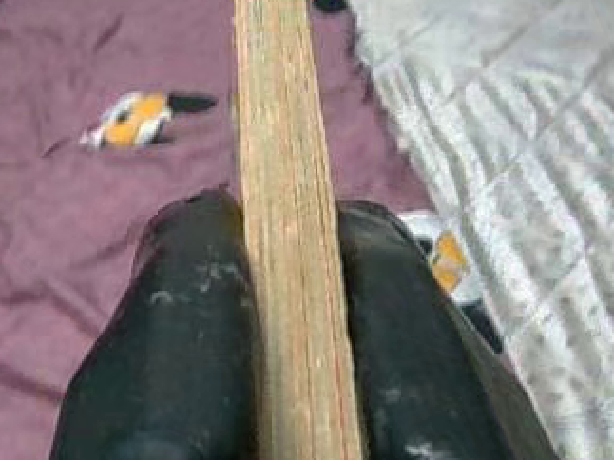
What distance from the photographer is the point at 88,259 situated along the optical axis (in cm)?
57.6

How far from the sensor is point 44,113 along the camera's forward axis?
0.762 meters

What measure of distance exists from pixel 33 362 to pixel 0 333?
0.144 feet

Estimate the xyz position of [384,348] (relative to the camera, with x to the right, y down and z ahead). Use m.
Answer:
(0.006, 0.010, 0.068)

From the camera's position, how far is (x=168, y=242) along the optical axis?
0.077 metres

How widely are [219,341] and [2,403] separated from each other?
0.473 metres

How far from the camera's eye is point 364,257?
0.078 metres

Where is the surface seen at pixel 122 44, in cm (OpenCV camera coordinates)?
(-20.7, -20.7, 83.6)

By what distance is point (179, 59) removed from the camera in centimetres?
79.3

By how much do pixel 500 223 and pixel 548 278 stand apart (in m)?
0.061

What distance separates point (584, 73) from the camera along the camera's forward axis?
715 mm

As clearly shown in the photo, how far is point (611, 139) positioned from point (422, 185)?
6.23 inches

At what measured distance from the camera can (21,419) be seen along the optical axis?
0.477m

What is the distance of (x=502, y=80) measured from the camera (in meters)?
0.722

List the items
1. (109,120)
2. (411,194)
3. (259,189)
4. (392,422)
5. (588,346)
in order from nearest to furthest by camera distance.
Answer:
(392,422)
(259,189)
(588,346)
(411,194)
(109,120)

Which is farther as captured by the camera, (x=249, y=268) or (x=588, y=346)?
(x=588, y=346)

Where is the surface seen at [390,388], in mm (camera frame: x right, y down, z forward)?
(7, 13, 65)

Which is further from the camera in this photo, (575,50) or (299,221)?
(575,50)

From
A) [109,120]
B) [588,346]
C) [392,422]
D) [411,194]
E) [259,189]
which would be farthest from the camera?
[109,120]

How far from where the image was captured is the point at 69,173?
2.196ft

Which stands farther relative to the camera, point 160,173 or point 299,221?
point 160,173

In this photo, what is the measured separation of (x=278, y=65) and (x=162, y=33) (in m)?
0.787
